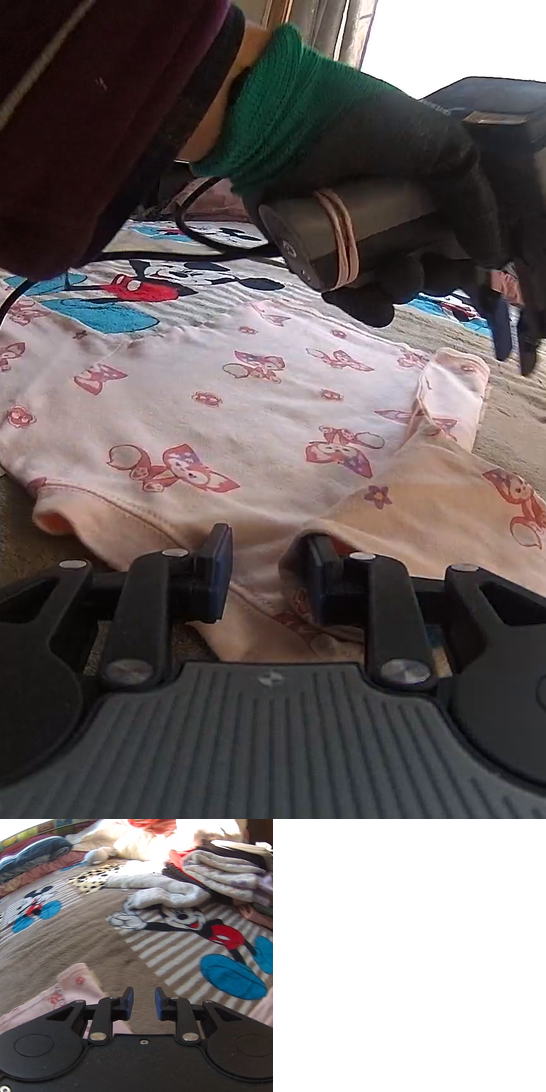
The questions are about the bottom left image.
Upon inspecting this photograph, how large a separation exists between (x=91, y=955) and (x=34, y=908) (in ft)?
1.18

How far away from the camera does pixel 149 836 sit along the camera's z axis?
581mm

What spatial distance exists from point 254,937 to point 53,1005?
419 mm

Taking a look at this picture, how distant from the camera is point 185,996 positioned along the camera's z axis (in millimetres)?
210

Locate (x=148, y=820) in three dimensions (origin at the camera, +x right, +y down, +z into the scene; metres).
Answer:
(0.045, -0.600, 0.501)

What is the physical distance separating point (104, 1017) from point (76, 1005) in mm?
23

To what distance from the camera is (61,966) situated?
258 mm

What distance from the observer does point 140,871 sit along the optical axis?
0.48m

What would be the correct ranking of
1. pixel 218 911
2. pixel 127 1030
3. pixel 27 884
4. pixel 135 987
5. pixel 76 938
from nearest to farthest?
1. pixel 127 1030
2. pixel 135 987
3. pixel 76 938
4. pixel 218 911
5. pixel 27 884

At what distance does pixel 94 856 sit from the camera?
679mm

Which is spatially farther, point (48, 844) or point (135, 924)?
point (48, 844)

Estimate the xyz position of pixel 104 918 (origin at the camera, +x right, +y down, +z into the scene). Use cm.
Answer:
(-7.4, -8.4, 34.6)

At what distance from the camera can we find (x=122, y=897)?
0.41 metres

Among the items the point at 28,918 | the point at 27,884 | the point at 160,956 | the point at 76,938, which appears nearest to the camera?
the point at 160,956

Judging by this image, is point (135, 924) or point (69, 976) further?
point (135, 924)

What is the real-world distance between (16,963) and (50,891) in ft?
1.28

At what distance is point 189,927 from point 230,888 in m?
0.15

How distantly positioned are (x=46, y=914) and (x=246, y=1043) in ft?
1.63

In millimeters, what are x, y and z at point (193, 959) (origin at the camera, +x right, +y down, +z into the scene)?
(97, 7, 254)

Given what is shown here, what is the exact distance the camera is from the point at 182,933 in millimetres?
297

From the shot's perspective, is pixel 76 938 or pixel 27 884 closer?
pixel 76 938

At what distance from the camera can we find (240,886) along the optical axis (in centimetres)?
28.4

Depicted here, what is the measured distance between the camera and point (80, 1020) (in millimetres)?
79
